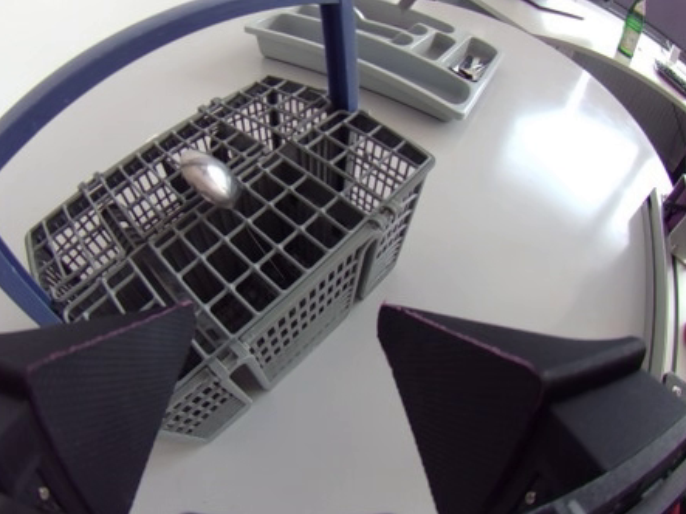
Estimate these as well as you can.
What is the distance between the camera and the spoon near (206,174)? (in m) It's about 0.148 m away.
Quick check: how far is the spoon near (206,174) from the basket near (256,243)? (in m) Approximately 0.041 m.
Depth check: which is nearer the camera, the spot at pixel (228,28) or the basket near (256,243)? The basket near (256,243) is in front.
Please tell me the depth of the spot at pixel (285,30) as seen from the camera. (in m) I'd estimate 0.496 m.
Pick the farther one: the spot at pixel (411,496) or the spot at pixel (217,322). The spot at pixel (411,496) is more distant.
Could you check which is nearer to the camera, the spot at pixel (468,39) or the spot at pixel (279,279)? That's the spot at pixel (279,279).
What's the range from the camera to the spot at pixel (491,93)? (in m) Depth: 0.469 m.
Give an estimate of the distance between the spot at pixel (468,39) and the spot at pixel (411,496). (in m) approx 0.637 m
